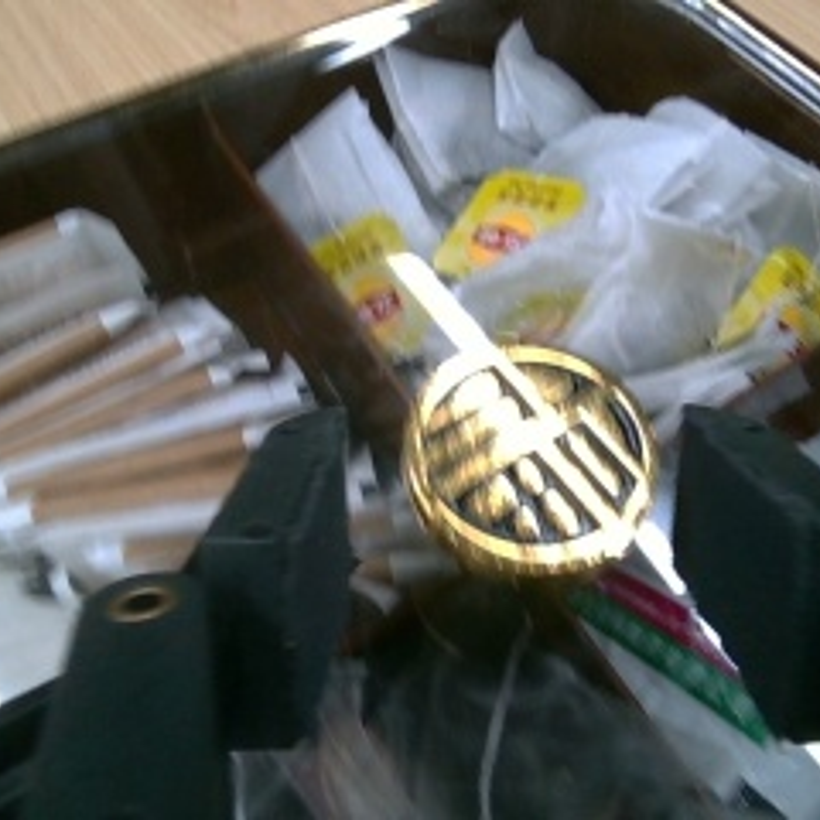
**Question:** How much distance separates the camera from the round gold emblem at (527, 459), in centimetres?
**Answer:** 9.6 cm

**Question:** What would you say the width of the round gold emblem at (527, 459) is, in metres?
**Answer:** 0.031 m

